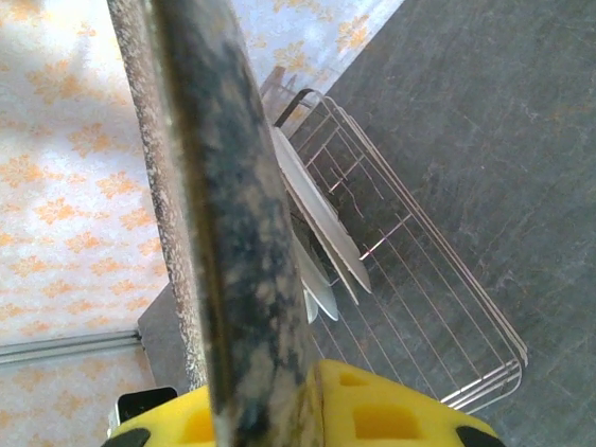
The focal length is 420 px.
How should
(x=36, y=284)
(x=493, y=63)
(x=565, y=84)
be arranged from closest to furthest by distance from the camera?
(x=565, y=84)
(x=493, y=63)
(x=36, y=284)

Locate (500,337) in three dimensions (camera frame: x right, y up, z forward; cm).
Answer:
(22.1, -12.5, 45.0)

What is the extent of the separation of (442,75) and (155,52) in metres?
0.533

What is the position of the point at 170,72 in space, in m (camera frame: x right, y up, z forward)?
(-0.014, 0.017, 0.047)

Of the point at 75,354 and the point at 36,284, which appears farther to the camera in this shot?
the point at 75,354

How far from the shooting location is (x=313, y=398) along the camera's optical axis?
0.206ft

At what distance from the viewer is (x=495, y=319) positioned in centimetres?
45.4

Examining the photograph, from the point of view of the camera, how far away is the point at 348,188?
0.598 meters

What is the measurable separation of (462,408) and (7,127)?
610 mm

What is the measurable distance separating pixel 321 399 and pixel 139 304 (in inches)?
37.18

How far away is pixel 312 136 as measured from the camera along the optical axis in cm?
64.8

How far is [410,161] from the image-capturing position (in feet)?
1.756

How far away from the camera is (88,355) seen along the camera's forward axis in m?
0.941

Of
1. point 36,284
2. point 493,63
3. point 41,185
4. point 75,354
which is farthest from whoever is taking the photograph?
point 75,354

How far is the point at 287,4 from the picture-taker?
19.45 inches

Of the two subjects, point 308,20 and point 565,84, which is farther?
point 308,20

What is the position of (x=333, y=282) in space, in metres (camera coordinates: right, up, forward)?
(0.051, -0.085, 0.600)

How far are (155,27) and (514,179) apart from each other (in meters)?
0.477

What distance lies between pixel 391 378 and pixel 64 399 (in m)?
0.710

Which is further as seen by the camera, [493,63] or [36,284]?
[36,284]

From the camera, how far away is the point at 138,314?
96.7 cm

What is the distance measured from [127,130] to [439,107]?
1.315 ft

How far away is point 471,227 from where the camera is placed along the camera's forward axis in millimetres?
479
